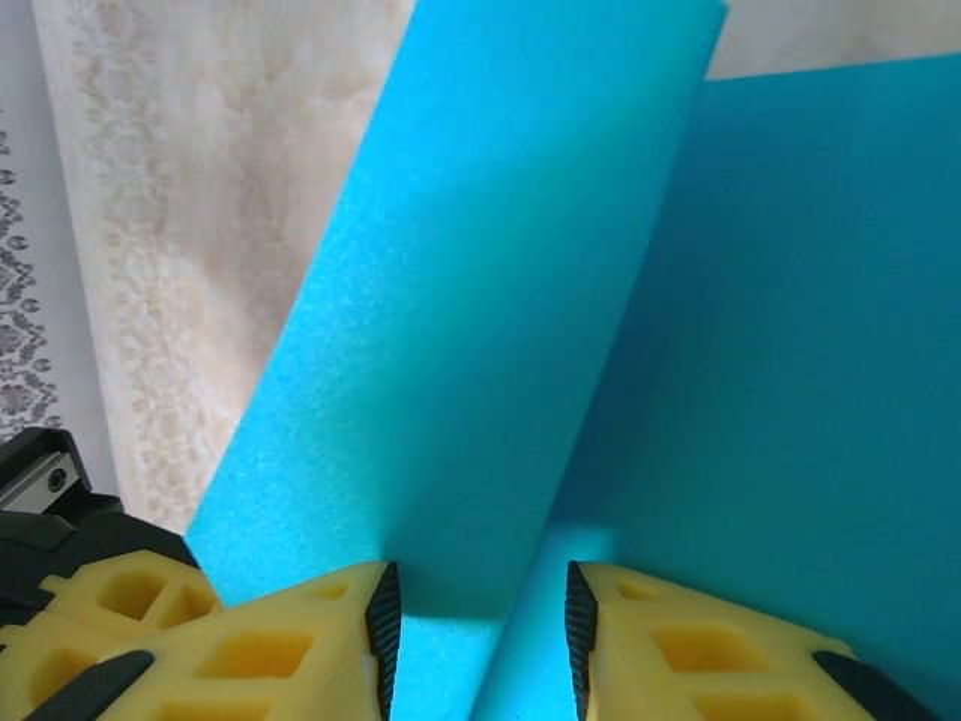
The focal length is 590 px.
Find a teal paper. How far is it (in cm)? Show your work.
Pixel: (409, 428)
Edge pixels: (314, 263), (598, 378)
Apparent span = √((598 − 314)² + (378 − 263)²) = 306 px
Physical span ≈ 4.4 cm
Depth = focal length × physical span / apparent span = 590 × 4.4 / 306 = 8.5 cm
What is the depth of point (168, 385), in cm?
32.8
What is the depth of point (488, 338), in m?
0.081
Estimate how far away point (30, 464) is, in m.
0.145
